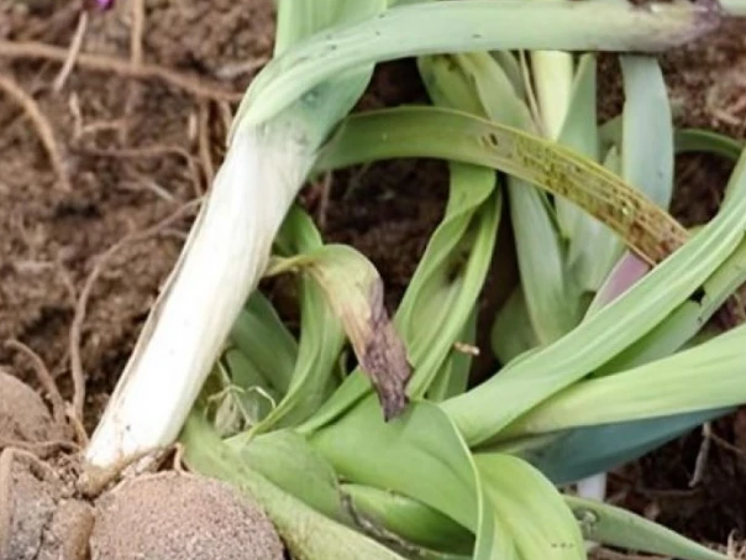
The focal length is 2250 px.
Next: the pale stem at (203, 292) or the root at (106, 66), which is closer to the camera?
the pale stem
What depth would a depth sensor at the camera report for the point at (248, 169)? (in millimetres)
~555 mm
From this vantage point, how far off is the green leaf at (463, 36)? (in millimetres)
~551 mm
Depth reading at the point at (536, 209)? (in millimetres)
~583 mm
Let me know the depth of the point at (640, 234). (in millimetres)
~554 mm
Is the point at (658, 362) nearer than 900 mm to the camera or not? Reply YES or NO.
YES
